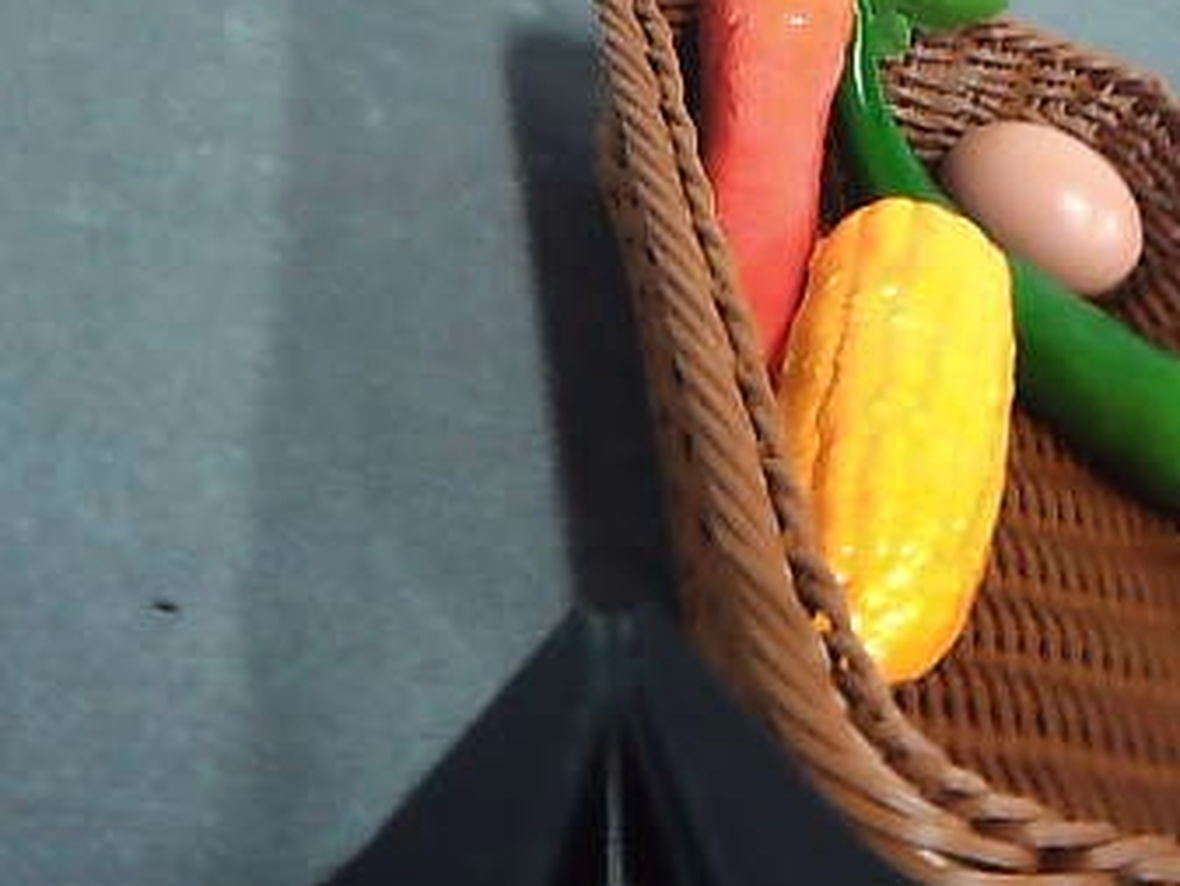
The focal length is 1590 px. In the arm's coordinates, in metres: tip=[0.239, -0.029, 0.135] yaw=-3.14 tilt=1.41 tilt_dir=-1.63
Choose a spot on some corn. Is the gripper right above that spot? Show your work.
Corn: at (898, 425)
Going straight down, the gripper lands: below the picture
Error right in the picture ≈ 0.080 m
Error up in the picture ≈ 0.147 m
Picture right, in the arm's axes = (cos(yaw), sin(yaw)) = (cos(-3.14), sin(-3.14)) = (-1.000, -0.002)
Picture up, in the arm's axes = (-sin(yaw), cos(yaw)) = (0.002, -1.000)
Move = error right × picture right + error up × picture up = 0.080 × (-1.000, -0.002) + 0.147 × (0.002, -1.000) = (-0.080, -0.147) m
Target = tip + move = (0.239, -0.029) + (-0.080, -0.147) = (0.159, -0.176) m
Distance to move = √((-0.080)² + (-0.147)²) = 0.167 m
Lined up (within 0.02 m)? 0.167 ≥ 0.02, so no
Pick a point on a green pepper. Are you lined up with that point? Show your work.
Green pepper: at (1097, 379)
Going straight down, the gripper lands: below the picture
Error right in the picture ≈ 0.155 m
Error up in the picture ≈ 0.226 m
Picture right, in the arm's axes = (cos(yaw), sin(yaw)) = (cos(-3.14), sin(-3.14)) = (-1.000, -0.002)
Picture up, in the arm's axes = (-sin(yaw), cos(yaw)) = (0.002, -1.000)
Move = error right × picture right + error up × picture up = 0.155 × (-1.000, -0.002) + 0.226 × (0.002, -1.000) = (-0.155, -0.226) m
Target = tip + move = (0.239, -0.029) + (-0.155, -0.226) = (0.084, -0.255) m
Distance to move = √((-0.155)² + (-0.226)²) = 0.274 m
Lined up (within 0.02 m)? 0.274 ≥ 0.02, so no
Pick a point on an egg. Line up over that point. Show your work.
Egg: at (1045, 204)
Going straight down, the gripper lands: below the picture
Error right in the picture ≈ 0.153 m
Error up in the picture ≈ 0.295 m
Picture right, in the arm's axes = (cos(yaw), sin(yaw)) = (cos(-3.14), sin(-3.14)) = (-1.000, -0.002)
Picture up, in the arm's axes = (-sin(yaw), cos(yaw)) = (0.002, -1.000)
Move = error right × picture right + error up × picture up = 0.153 × (-1.000, -0.002) + 0.295 × (0.002, -1.000) = (-0.152, -0.295) m
Target = tip + move = (0.239, -0.029) + (-0.152, -0.295) = (0.087, -0.324) m
Distance to move = √((-0.152)² + (-0.295)²) = 0.332 m
Lined up to begin with (within 0.02 m)? 0.332 ≥ 0.02, so no
